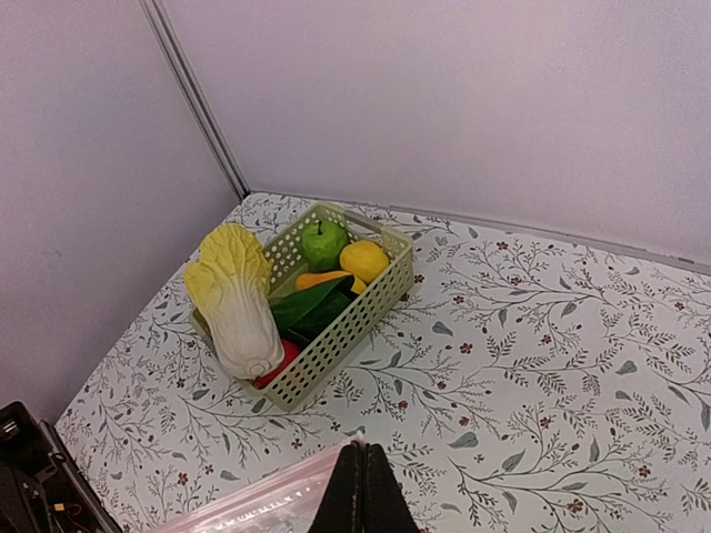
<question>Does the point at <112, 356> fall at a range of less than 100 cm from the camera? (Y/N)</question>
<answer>Y</answer>
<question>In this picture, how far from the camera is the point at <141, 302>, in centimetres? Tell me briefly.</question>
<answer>The point at <141, 302> appears at a camera distance of 74.7 cm.</answer>
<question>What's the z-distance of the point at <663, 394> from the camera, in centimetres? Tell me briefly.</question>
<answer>Seen from the camera, the point at <663, 394> lies at a depth of 33.7 cm.</answer>
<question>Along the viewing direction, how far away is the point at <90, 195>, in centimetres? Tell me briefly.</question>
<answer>The camera is separated from the point at <90, 195> by 60.4 cm.</answer>
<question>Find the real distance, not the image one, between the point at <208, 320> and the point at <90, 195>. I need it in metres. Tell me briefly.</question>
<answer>As the crow flies, the point at <208, 320> to the point at <90, 195> is 0.423 m.</answer>
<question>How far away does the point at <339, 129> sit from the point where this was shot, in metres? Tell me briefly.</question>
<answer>Along the camera's viewing axis, the point at <339, 129> is 0.651 m out.</answer>
